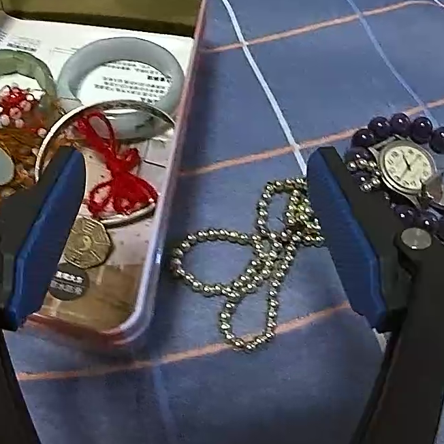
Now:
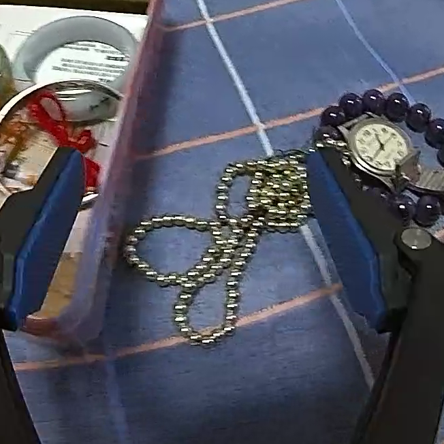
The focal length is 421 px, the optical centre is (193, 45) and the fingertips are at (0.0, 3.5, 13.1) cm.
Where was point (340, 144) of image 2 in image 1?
[371, 165]
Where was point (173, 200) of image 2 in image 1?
[215, 215]
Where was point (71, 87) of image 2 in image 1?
[119, 107]
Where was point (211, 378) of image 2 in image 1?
[254, 382]
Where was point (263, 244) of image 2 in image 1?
[301, 257]
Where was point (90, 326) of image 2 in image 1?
[145, 334]
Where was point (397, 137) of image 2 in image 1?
[423, 158]
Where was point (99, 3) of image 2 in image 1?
[136, 23]
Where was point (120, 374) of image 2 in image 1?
[168, 379]
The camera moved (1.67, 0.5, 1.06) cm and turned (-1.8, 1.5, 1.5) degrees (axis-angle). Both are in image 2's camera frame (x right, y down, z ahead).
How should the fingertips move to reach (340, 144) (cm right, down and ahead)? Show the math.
Match in image 1: (371, 165)
Lens distortion: too large to triangulate
Depth ≈ 18.4 cm
Right of the camera ≈ 6.9 cm
Down from the camera ≈ 4.6 cm
Offset = (right, down, depth) - fingertips = (6.9, 4.6, 18.4) - (0.0, 3.5, 13.1) = (6.9, 1.1, 5.3) cm
Would the fingertips close on that exact spot? no
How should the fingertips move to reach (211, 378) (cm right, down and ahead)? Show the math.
Match in image 1: (254, 382)
Lens distortion: too large to triangulate
Depth ≈ 11.8 cm
Right of the camera ≈ 0.6 cm
Down from the camera ≈ 12.2 cm
Offset = (right, down, depth) - fingertips = (0.6, 12.2, 11.8) - (0.0, 3.5, 13.1) = (0.6, 8.7, -1.3) cm
Would the fingertips close on that exact spot? no
